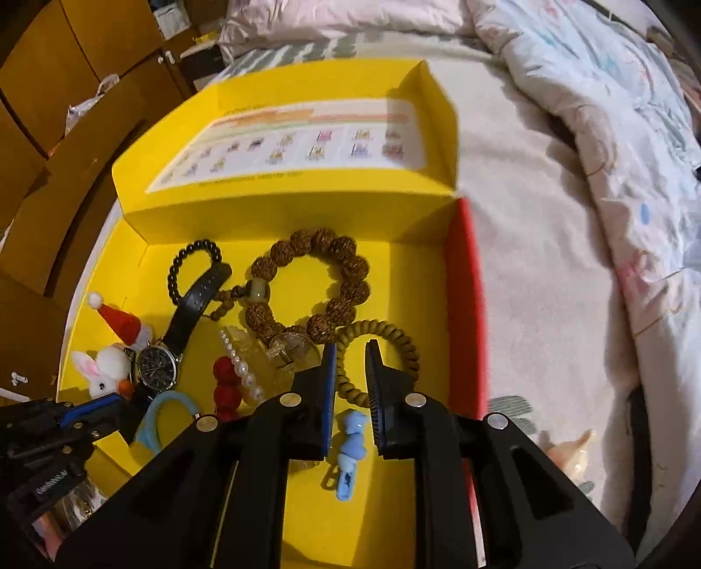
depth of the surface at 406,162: 191 mm
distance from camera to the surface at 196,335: 195 mm
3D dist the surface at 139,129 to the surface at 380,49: 1020 mm
